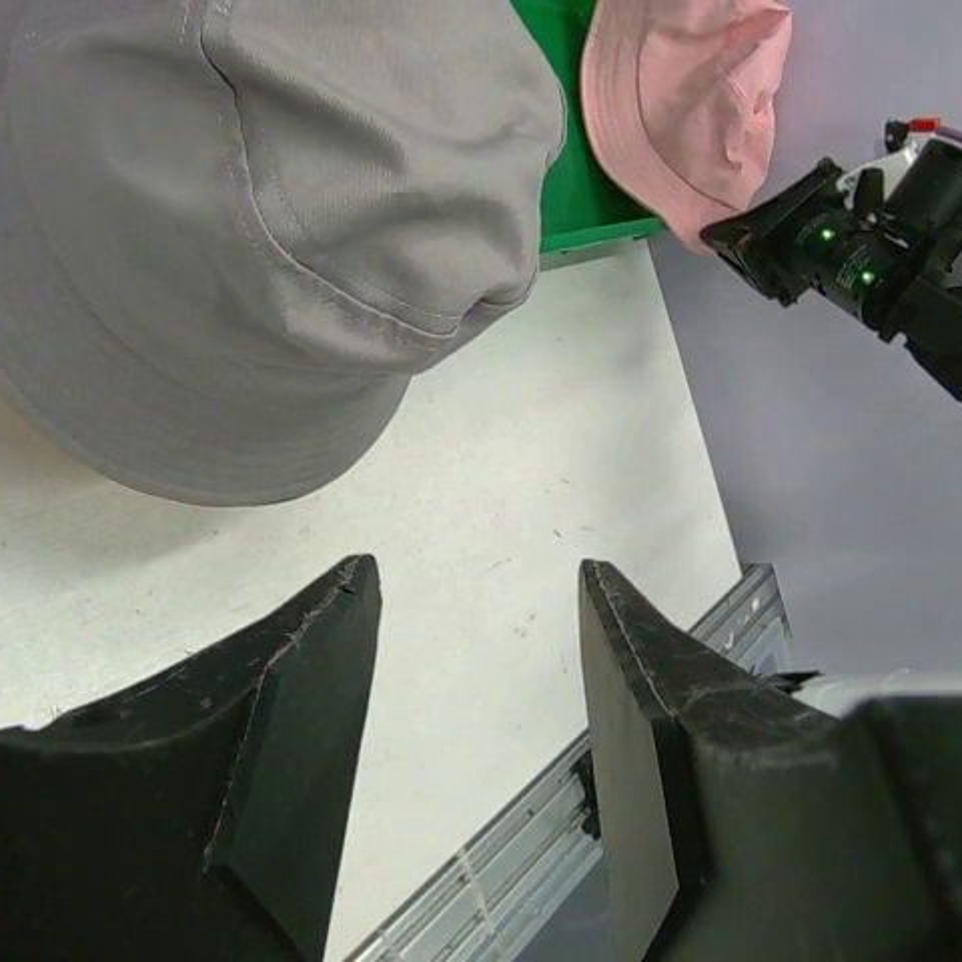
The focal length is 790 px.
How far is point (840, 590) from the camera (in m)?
0.85
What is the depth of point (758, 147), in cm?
68.7
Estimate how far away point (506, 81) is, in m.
0.25
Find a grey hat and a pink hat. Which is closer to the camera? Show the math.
Grey hat: at (211, 219), depth ≈ 20.6 cm
Pink hat: at (678, 81), depth ≈ 70.5 cm
Compare the depths: 20.6 < 70.5
Closer to the camera: grey hat
